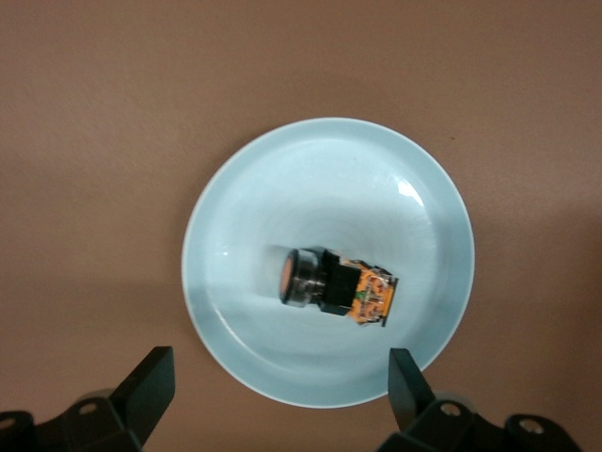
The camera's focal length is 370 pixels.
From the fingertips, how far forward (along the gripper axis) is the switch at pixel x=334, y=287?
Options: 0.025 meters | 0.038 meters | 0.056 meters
0.056 meters
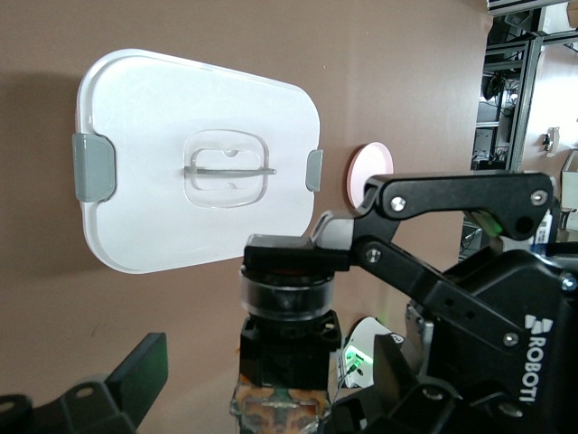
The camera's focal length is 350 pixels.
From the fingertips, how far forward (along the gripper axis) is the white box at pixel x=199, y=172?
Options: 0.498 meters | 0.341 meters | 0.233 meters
0.233 meters
